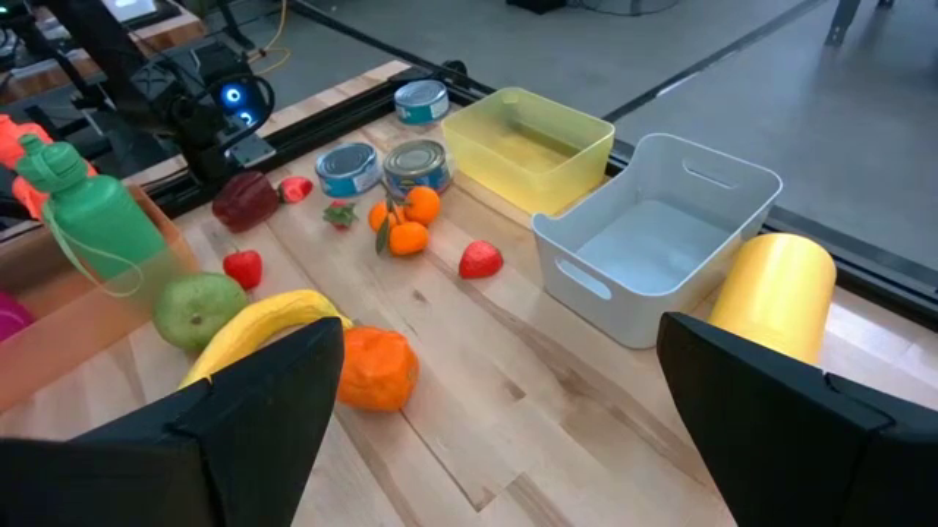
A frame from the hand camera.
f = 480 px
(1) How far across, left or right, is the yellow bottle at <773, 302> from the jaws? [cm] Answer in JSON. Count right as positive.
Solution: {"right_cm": 20.4}
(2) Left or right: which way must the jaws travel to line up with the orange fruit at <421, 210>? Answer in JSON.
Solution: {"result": "left"}
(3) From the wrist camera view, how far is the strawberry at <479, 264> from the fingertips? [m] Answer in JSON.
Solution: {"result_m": 0.374}
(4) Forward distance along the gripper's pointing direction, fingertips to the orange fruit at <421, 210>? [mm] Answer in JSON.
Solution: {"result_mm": 425}
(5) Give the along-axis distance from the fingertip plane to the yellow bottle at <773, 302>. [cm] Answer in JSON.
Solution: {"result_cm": 20.7}
